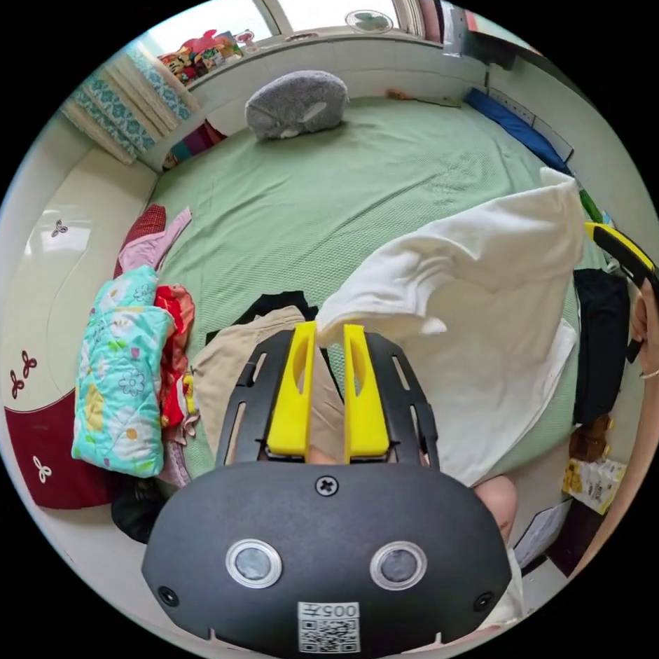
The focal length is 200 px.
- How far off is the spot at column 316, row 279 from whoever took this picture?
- I'd say 14.7 in.
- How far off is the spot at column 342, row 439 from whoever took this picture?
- I'd say 10.6 in.
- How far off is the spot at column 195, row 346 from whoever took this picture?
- I'd say 16.1 in.
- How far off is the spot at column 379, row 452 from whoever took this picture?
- I'd say 2.4 in.
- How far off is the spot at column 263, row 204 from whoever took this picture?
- I'd say 17.9 in.
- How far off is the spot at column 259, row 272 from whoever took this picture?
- I'd say 16.1 in.
